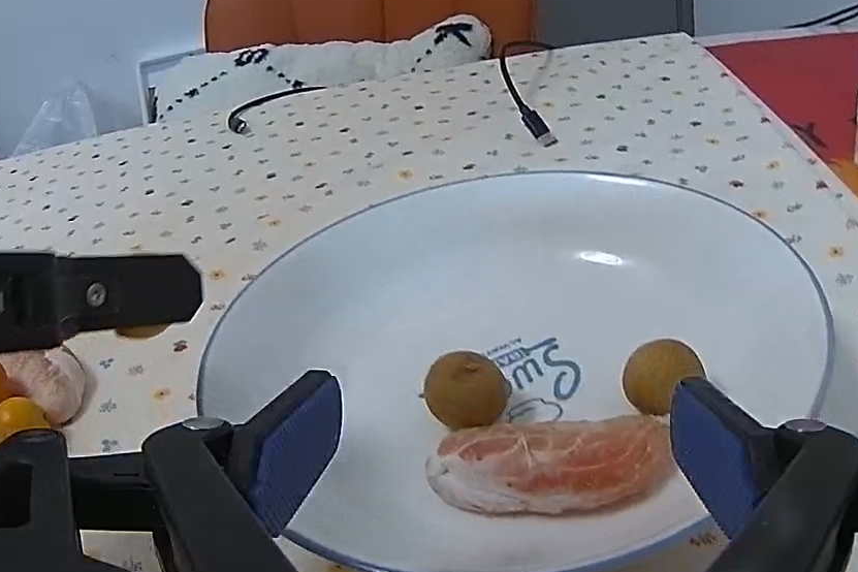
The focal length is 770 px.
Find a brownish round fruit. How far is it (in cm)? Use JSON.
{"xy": [466, 390], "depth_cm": 23.7}
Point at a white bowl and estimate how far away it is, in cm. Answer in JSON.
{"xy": [551, 274], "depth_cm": 31.4}
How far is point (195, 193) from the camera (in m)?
0.46
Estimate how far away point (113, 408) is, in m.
0.28
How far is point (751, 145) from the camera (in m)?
0.42
